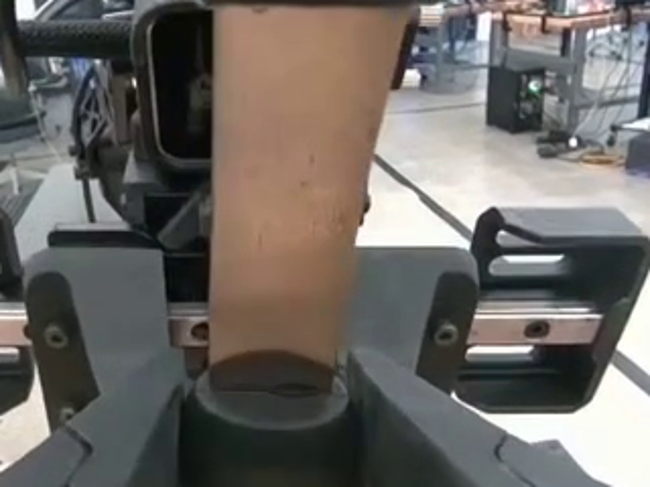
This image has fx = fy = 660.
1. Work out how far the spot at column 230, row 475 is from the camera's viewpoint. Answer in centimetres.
8.9 cm
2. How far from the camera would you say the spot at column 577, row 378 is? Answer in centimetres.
18.3 cm
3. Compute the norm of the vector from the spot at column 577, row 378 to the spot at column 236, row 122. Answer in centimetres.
13.7 cm
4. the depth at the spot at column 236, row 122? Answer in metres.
0.080 m
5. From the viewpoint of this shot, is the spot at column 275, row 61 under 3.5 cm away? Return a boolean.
false
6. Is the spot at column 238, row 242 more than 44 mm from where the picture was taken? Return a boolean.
true
